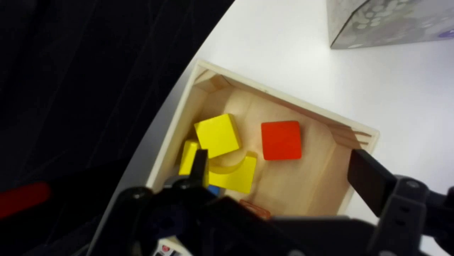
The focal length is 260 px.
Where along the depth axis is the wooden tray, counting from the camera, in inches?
6.7
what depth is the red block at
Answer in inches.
7.8
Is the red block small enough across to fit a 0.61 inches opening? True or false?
False
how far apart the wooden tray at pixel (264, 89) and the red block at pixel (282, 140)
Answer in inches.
1.9
